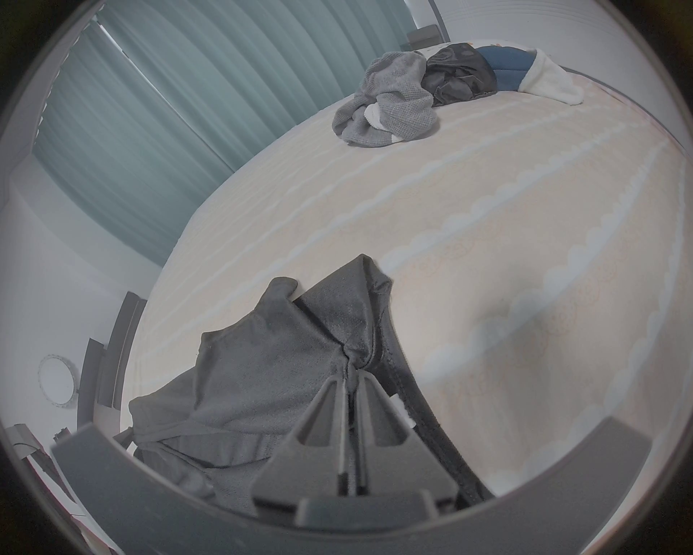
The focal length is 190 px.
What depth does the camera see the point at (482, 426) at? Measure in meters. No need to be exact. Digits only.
0.06
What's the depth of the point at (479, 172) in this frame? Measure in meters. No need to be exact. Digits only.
0.14
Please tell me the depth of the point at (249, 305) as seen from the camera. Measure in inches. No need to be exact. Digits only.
8
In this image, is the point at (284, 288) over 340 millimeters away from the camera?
no
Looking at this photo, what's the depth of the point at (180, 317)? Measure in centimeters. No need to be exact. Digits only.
29
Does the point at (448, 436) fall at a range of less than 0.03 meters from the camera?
no
